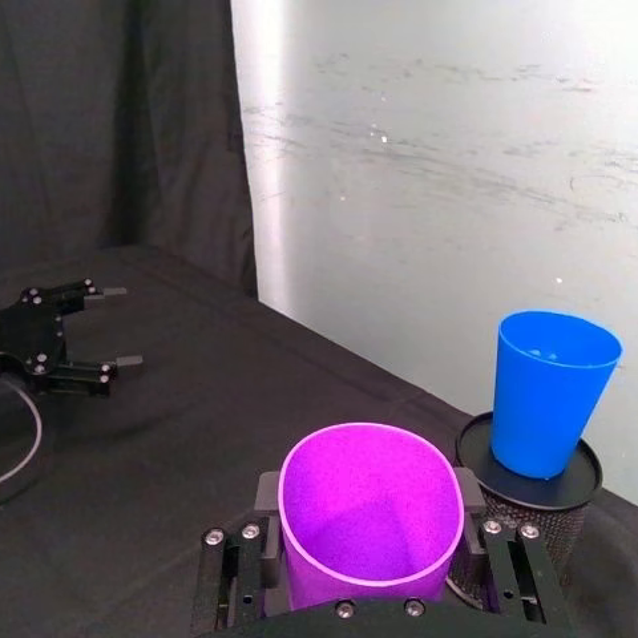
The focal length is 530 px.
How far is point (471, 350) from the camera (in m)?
0.837
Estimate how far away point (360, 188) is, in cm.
89.2
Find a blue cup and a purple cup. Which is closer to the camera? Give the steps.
Blue cup: pixel (562, 342), depth ≈ 30.8 cm
Purple cup: pixel (371, 505), depth ≈ 16.9 cm
Depths: 16.9 < 30.8
Answer: purple cup
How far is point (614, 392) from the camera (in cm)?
69.2
